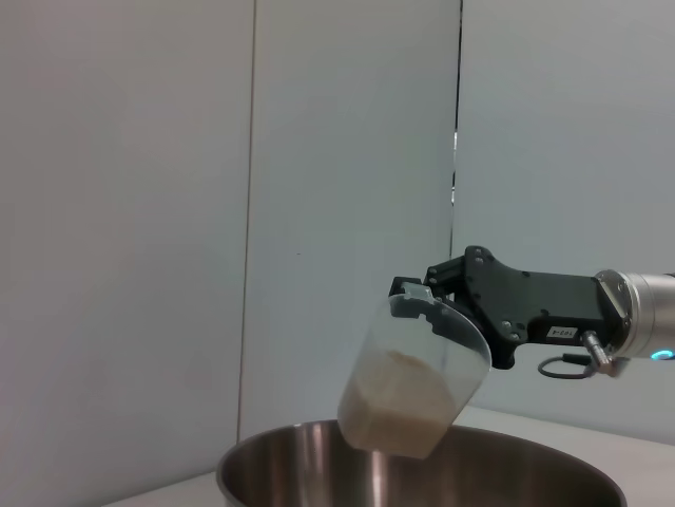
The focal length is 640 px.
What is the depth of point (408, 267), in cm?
92.3
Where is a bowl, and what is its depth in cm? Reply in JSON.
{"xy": [423, 470], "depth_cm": 47.1}
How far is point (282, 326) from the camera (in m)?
0.72
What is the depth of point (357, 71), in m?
0.81
